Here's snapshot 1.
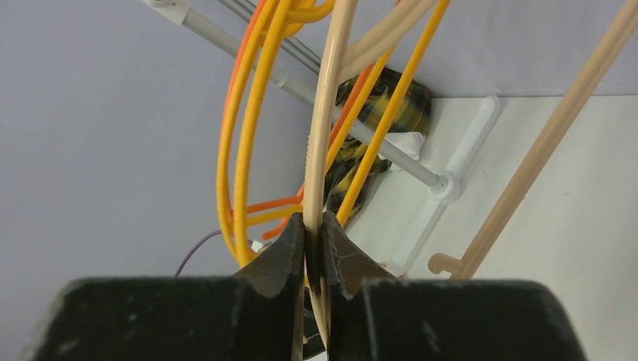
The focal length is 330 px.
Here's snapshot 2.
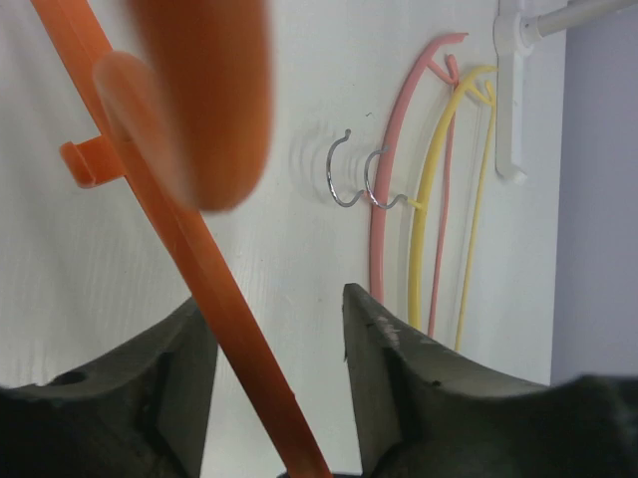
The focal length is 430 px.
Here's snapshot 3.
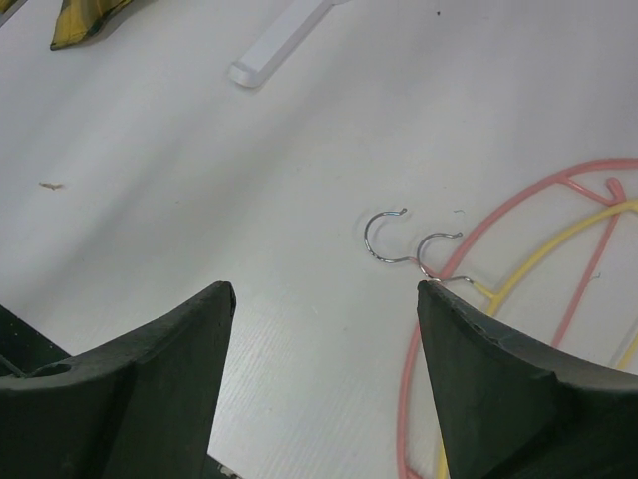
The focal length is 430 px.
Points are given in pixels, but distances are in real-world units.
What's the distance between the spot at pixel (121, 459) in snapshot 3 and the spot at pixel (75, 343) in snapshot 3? They're about 394 mm apart.
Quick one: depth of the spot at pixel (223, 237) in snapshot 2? Approximately 257 mm.
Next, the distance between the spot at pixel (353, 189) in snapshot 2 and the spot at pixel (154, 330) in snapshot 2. The distance is about 264 mm.
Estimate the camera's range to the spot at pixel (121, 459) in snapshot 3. The spot at pixel (121, 459) in snapshot 3 sits about 72 mm away.
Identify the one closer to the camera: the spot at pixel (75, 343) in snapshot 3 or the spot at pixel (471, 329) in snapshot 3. It's the spot at pixel (471, 329) in snapshot 3.
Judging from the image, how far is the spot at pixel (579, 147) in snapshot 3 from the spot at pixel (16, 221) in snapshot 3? My estimate is 588 mm.
